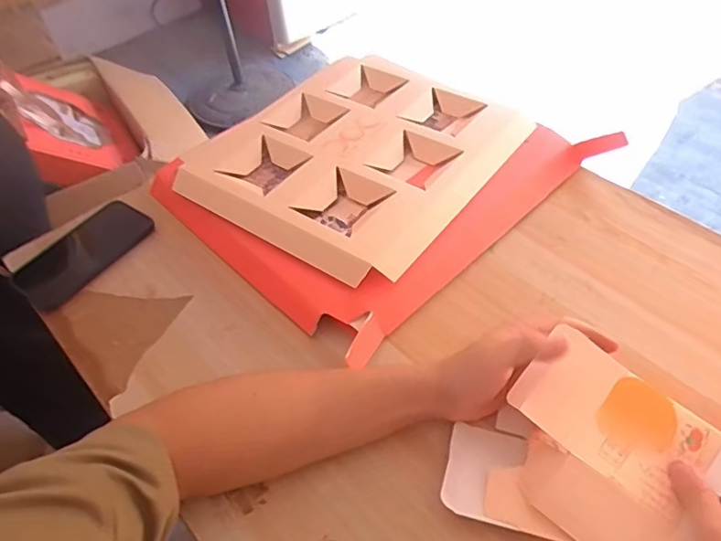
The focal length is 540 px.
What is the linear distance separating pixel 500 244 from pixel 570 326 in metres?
0.18

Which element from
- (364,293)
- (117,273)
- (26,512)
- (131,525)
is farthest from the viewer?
(117,273)

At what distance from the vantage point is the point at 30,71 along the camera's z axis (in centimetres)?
119.2

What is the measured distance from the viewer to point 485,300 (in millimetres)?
579

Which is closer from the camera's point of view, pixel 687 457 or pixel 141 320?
pixel 687 457

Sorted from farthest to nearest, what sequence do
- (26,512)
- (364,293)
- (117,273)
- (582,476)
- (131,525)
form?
(117,273) → (364,293) → (582,476) → (131,525) → (26,512)

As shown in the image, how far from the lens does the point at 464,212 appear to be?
60.2 centimetres

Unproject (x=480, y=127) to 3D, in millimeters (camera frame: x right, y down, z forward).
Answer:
(148, -176, 662)

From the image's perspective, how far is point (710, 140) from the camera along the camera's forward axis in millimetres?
1725

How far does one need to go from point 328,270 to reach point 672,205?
1449mm

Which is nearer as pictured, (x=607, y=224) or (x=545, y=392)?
(x=545, y=392)

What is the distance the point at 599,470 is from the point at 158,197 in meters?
0.55

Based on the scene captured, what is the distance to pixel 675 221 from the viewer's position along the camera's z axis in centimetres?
62.5

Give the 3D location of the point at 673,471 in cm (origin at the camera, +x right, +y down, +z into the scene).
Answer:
(23.5, 15.1, 40.4)

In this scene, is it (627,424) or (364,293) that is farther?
(364,293)

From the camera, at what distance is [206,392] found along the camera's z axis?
1.410 ft

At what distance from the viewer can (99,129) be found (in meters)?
1.16

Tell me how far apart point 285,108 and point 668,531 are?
2.026 ft

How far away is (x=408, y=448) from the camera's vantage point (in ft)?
1.53

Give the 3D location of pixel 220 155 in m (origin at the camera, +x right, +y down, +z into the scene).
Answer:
(-0.172, -0.141, 0.663)

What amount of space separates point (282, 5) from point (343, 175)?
1.24 m

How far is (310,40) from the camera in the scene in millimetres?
1868

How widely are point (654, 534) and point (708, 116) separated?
6.032 feet
